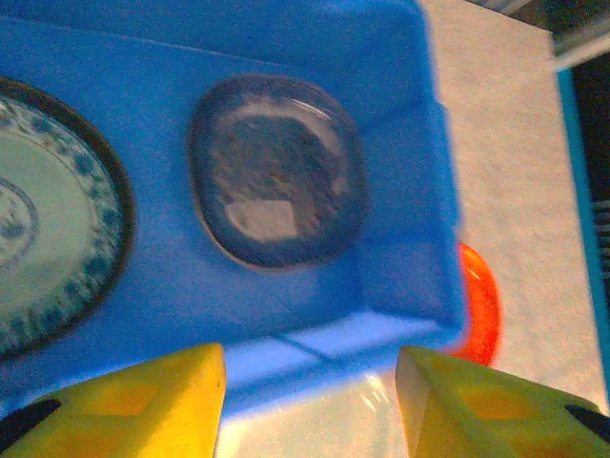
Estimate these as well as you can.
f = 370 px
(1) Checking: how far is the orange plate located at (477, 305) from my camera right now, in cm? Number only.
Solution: 39.6
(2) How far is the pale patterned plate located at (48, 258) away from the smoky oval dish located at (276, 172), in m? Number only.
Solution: 0.157
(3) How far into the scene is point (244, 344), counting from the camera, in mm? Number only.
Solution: 260
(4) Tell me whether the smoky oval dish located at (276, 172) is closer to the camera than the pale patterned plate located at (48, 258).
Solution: No.
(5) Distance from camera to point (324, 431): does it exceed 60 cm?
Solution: No.
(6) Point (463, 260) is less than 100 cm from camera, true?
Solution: Yes.
